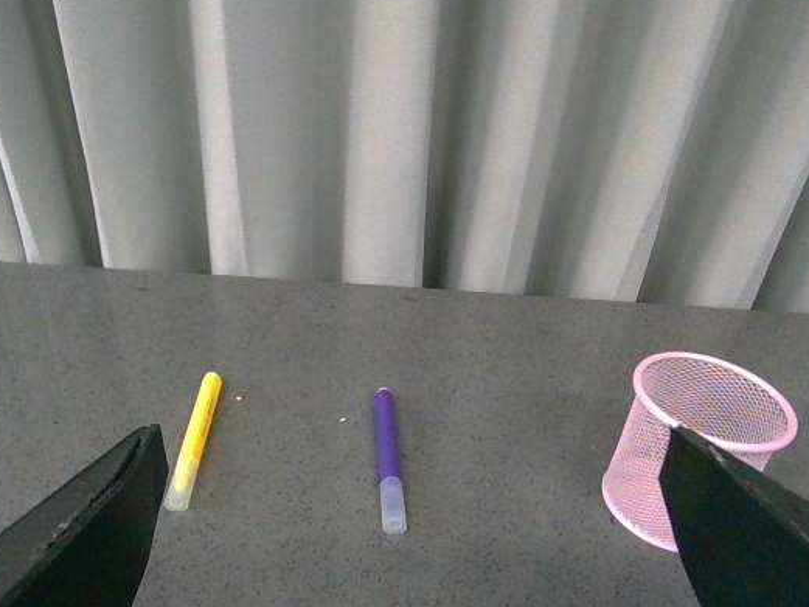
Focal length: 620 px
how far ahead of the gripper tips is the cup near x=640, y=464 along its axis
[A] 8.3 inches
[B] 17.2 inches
[A] 8.3 inches
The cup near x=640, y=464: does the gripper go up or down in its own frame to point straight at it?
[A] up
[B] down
[B] down
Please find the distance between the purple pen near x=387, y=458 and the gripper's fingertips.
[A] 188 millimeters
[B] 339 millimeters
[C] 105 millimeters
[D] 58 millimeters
[B] 339 millimeters
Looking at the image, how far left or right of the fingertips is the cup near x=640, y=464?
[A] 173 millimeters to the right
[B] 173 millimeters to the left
[A] 173 millimeters to the right
